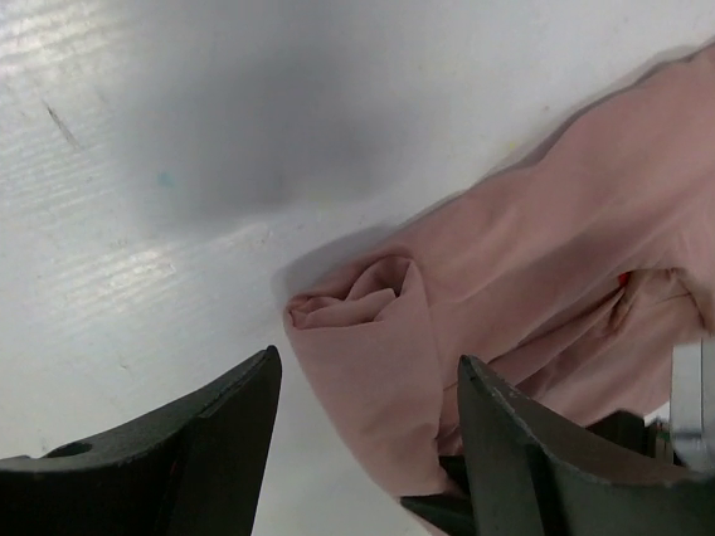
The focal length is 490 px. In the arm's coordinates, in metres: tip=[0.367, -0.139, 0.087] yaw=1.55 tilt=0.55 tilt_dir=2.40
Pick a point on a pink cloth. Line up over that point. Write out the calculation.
Pink cloth: pixel (664, 188)
Spot straight below the gripper: (307, 269)
Error right in the image ≈ 0.184 m
Error up in the image ≈ 0.025 m
Image right, in the arm's axes = (cos(yaw), sin(yaw)) = (cos(1.55), sin(1.55)) = (0.021, 1.000)
Image up, in the arm's axes = (-sin(yaw), cos(yaw)) = (-1.000, 0.021)
Move = error right · image right + error up · image up = 0.184 · (0.021, 1.000) + 0.025 · (-1.000, 0.021) = (-0.021, 0.185) m
Target = tip + move = (0.367, -0.139) + (-0.021, 0.185) = (0.346, 0.046) m
Length of the move = √((-0.021)² + 0.185²) = 0.186 m
Lined up to begin with (within 0.02 m)? 0.186 ≥ 0.02, so no
